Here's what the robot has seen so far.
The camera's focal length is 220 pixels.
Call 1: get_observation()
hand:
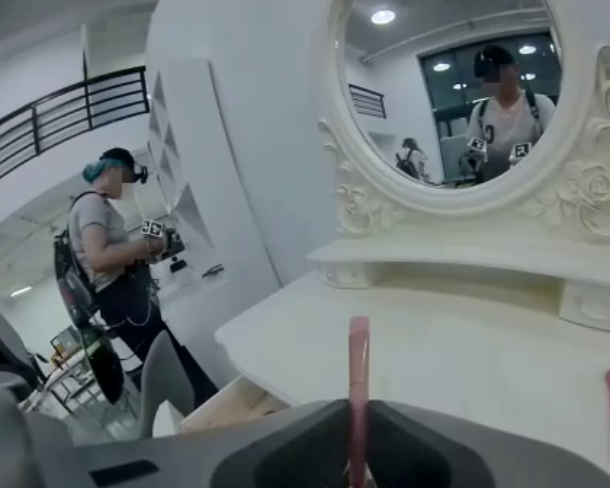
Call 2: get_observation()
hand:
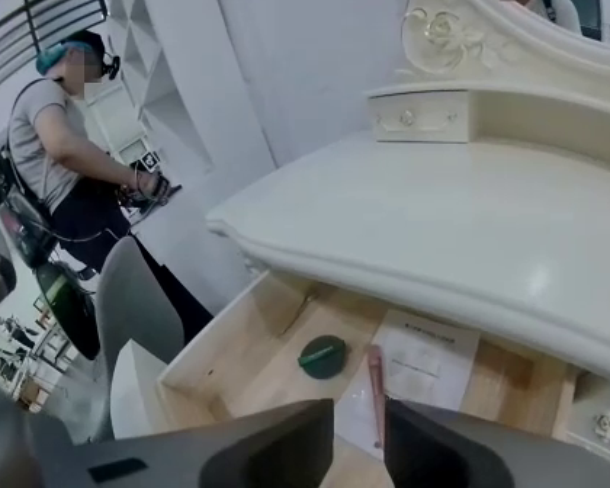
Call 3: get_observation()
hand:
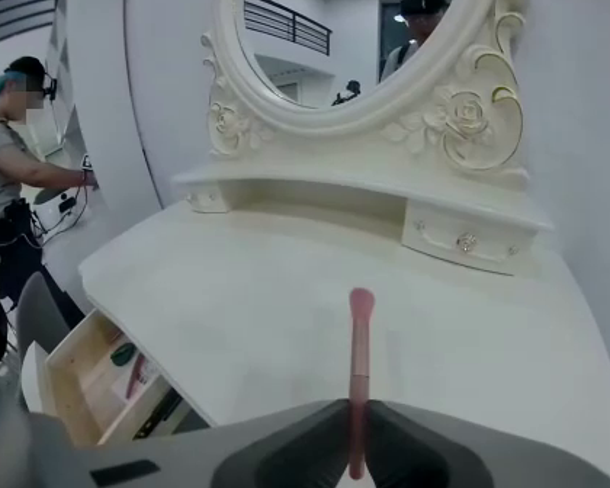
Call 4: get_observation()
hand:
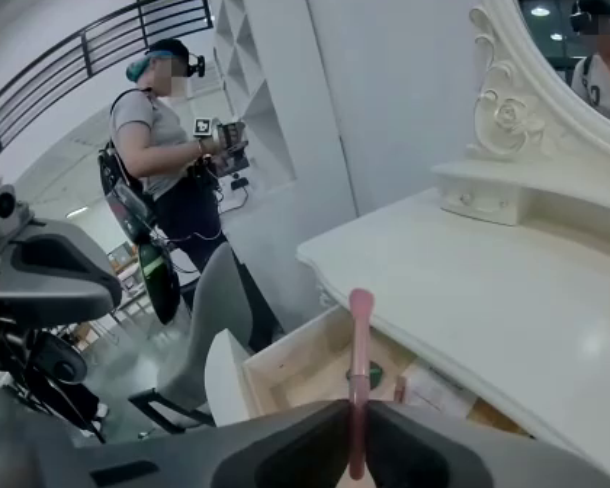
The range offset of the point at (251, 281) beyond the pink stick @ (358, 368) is 908 mm.
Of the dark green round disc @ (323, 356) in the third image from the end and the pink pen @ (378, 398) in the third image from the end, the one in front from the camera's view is the pink pen.
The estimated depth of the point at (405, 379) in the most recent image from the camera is 253 mm.
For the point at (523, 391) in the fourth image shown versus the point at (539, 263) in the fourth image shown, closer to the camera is the point at (523, 391) in the fourth image shown.
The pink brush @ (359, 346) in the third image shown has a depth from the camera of 117 mm.
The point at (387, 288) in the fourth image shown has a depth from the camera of 259 mm.
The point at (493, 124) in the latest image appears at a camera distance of 328 mm.
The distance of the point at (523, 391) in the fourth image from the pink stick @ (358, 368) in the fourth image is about 138 mm.
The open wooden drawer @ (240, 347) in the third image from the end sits 256 mm from the camera.
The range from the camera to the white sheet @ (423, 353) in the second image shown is 182 mm.
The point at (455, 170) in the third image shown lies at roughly 295 mm from the camera.
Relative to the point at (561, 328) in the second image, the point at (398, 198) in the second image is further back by 136 mm.
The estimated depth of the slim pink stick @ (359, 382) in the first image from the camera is 103 mm.
